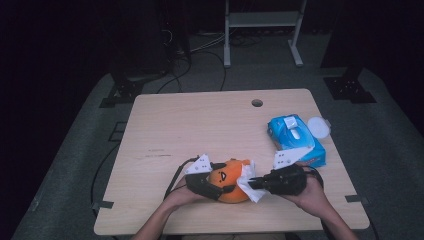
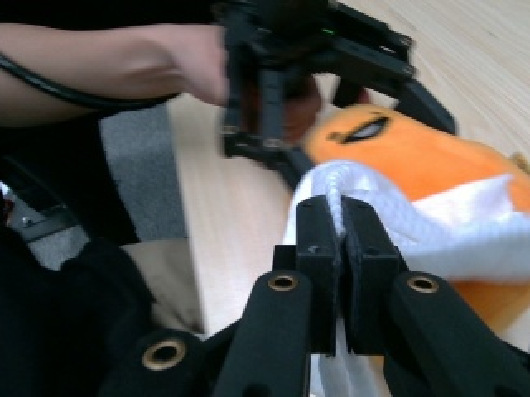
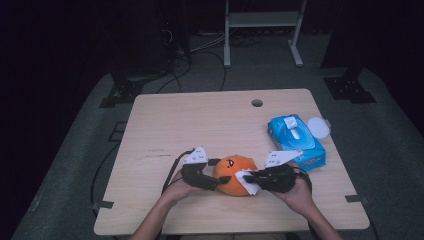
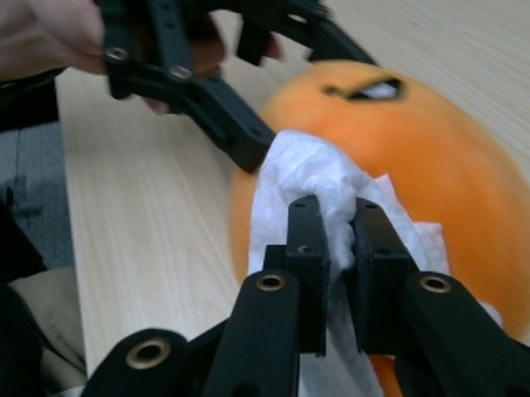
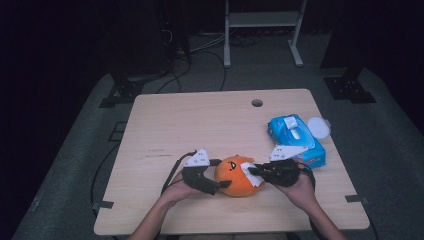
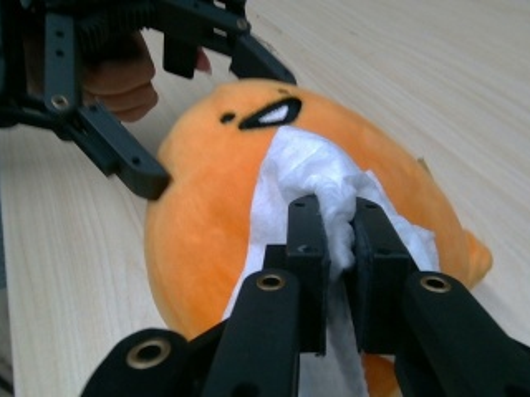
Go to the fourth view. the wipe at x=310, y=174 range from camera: 97 mm
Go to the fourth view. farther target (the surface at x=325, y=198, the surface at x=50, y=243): The surface at x=50, y=243
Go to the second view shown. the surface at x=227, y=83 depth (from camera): 188 mm
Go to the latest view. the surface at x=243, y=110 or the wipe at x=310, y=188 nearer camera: The wipe at x=310, y=188
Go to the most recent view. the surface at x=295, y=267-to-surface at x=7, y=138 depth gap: 262 mm
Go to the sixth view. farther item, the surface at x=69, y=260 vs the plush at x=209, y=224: The surface at x=69, y=260
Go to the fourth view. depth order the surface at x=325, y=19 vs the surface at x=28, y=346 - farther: The surface at x=28, y=346
